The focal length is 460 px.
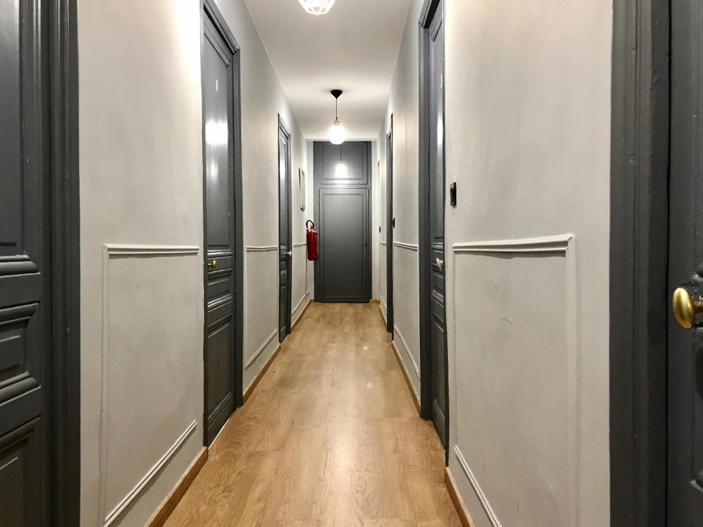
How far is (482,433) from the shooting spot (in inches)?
58.5

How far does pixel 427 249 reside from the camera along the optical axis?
109 inches

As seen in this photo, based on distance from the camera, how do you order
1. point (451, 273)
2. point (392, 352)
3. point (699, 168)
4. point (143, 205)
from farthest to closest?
point (392, 352)
point (451, 273)
point (143, 205)
point (699, 168)

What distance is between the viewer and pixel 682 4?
62cm

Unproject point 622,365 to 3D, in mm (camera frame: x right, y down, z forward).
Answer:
(409, 154, 691)

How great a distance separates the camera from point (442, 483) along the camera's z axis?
6.52 ft

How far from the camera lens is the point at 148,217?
162 cm

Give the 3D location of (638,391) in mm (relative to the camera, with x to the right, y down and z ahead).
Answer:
(417, 187, 668)

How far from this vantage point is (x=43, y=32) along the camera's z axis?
1093 mm

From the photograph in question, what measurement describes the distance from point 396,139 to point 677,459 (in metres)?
3.95

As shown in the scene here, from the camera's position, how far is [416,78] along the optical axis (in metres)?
2.93

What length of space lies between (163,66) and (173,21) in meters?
0.25

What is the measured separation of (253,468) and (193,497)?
307 millimetres

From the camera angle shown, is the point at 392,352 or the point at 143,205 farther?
the point at 392,352

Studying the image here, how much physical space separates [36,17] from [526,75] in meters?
1.15

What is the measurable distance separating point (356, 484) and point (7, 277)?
155 centimetres

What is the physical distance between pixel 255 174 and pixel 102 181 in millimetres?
2120

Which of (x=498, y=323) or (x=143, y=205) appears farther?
(x=143, y=205)

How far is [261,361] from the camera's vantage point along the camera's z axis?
3.63 metres

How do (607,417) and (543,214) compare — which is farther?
(543,214)

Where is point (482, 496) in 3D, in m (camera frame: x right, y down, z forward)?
(0.42, 0.74, 1.46)

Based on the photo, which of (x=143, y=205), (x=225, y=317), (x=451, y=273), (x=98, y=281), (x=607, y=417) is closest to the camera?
(x=607, y=417)

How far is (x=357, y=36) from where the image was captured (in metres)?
3.67
